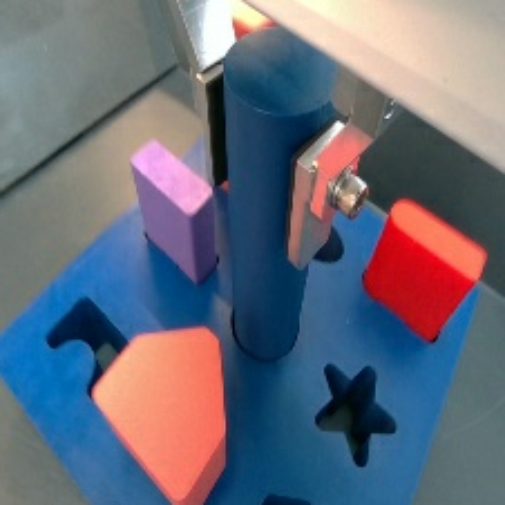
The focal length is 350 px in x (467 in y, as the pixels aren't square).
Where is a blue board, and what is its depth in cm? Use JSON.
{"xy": [278, 454], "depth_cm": 18.7}
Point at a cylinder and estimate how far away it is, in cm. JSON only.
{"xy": [278, 86], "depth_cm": 11.8}
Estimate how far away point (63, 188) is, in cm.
33.0
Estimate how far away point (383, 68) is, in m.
0.07
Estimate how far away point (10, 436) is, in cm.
23.1
